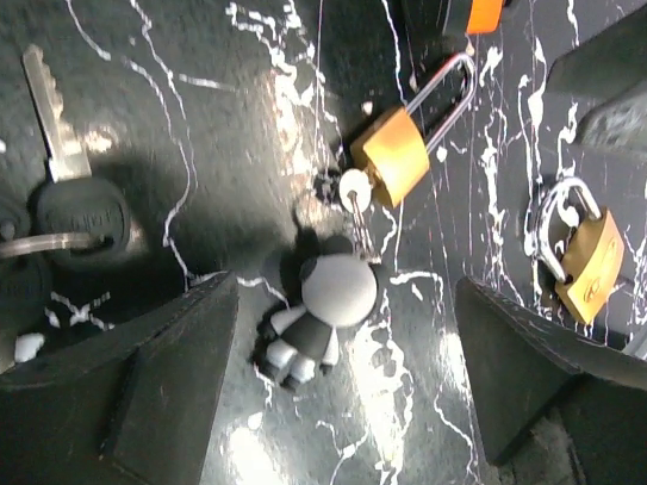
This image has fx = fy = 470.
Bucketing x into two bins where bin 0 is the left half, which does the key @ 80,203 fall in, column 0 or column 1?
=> column 0
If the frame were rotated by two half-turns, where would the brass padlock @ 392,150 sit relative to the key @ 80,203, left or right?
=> right
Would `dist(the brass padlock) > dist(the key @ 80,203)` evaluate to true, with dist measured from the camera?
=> yes
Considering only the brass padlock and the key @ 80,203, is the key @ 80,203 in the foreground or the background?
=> the foreground
